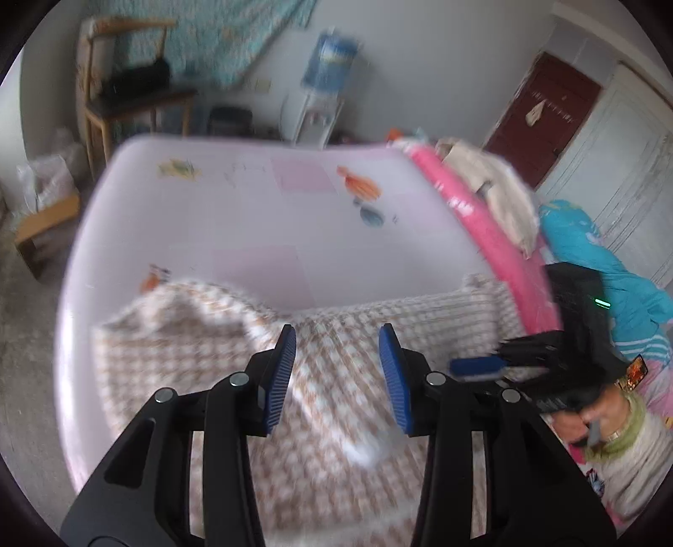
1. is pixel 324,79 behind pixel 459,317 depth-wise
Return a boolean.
True
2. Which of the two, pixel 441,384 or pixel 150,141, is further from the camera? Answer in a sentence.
Looking at pixel 441,384 and pixel 150,141, the one further back is pixel 150,141.
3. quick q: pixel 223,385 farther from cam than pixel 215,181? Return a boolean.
False
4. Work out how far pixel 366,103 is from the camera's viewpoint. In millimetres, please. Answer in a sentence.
Looking through the camera, pixel 366,103 is about 1609 mm away.
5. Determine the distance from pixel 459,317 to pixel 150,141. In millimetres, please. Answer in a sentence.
From pixel 459,317 to pixel 150,141 it is 517 mm.
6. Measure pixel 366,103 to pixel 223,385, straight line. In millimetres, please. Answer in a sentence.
Measured in 3D, the distance from pixel 366,103 to pixel 223,385 is 1994 mm.
